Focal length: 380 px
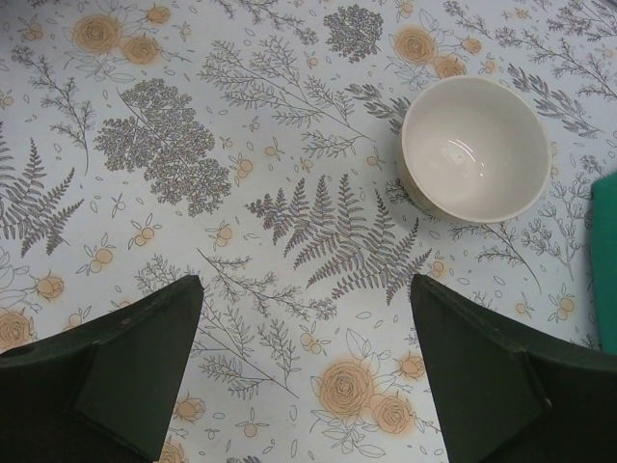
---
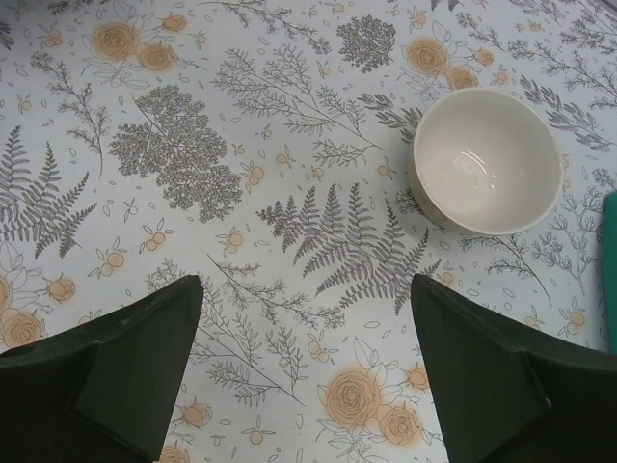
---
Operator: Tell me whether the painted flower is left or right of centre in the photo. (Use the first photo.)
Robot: left
